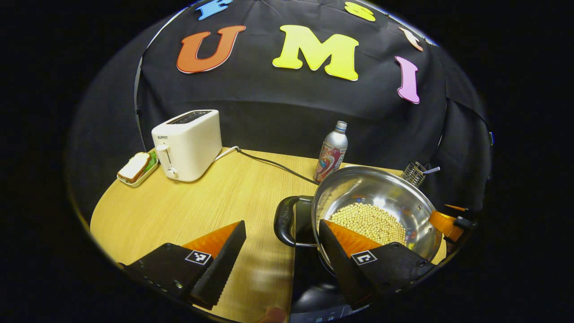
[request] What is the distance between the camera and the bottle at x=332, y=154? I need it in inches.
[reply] 12.5 inches
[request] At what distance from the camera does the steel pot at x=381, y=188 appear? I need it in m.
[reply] 0.234 metres
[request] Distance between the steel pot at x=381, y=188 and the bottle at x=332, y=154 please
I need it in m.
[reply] 0.141 metres
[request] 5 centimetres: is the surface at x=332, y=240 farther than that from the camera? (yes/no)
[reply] Yes
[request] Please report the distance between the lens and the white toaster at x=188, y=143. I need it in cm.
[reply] 26.2 centimetres
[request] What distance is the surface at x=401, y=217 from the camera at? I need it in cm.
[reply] 19.9 centimetres
